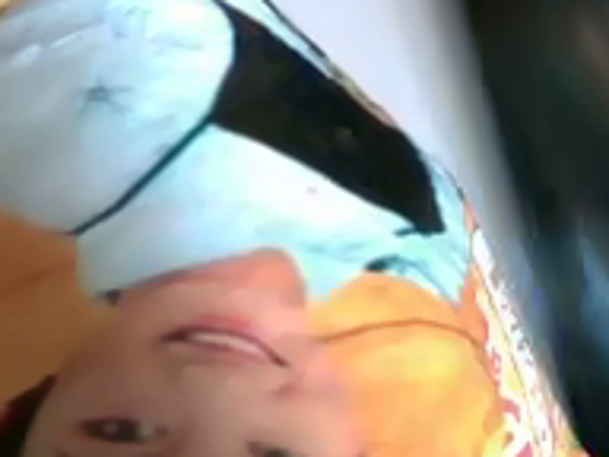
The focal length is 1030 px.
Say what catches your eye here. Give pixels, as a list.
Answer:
- orange snack bag (172,315)

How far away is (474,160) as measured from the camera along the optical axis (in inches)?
23.57

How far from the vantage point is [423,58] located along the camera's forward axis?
60.1cm

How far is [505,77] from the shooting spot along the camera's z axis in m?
0.59

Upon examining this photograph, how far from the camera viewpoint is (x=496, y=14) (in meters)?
0.59

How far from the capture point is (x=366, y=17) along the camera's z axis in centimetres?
57.5
